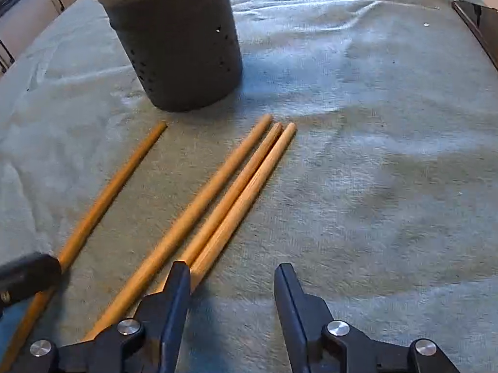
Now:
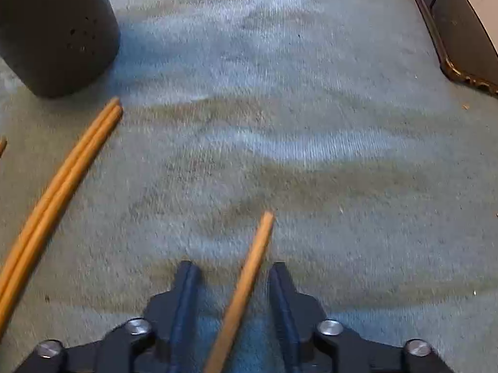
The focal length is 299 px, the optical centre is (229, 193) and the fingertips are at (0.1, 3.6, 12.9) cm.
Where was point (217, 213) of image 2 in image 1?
[366, 198]
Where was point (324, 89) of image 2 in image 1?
[423, 101]
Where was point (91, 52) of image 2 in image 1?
[227, 68]
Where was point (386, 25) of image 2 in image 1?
[453, 50]
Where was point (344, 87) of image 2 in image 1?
[437, 99]
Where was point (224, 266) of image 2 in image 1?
[379, 243]
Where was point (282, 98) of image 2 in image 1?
[395, 109]
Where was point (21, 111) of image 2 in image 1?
[147, 123]
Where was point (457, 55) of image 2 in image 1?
out of view
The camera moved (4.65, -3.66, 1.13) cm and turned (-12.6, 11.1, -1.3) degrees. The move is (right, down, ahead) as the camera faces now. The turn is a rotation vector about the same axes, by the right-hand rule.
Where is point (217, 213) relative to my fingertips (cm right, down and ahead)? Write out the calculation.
Match in image 1: (366, 198)
Lens distortion: too large to triangulate
Estimated depth ~ 13.6 cm
Right of the camera = (x - centre x) * depth / focal length = (217 - 229) * 13.6 / 299 = -0.5 cm
Down from the camera = (y - centre y) * depth / focal length = (213 - 193) * 13.6 / 299 = 0.9 cm
From the fingertips = (right, down, depth) - fingertips = (-0.5, 0.9, 13.6) - (0.1, 3.6, 12.9) = (-0.6, -2.7, 0.7) cm
Would the fingertips close on that exact spot? no
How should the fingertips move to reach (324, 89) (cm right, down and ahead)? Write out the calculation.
Match in image 1: (423, 101)
Lens distortion: too large to triangulate
Estimated depth ~ 15.7 cm
Right of the camera ~ 5.4 cm
Down from the camera ~ -6.0 cm
From the fingertips = (right, down, depth) - fingertips = (5.4, -6.0, 15.7) - (0.1, 3.6, 12.9) = (5.3, -9.6, 2.8) cm
Would the fingertips close on that exact spot? no
